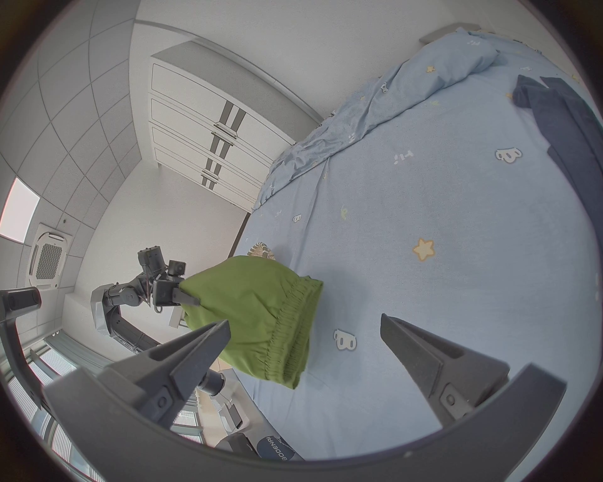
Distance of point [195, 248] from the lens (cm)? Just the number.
289.4
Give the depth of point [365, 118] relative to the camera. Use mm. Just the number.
472
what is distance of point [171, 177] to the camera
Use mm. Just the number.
2717
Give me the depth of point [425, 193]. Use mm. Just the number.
244
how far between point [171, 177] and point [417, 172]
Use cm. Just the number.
402.0
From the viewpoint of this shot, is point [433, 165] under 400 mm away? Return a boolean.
true
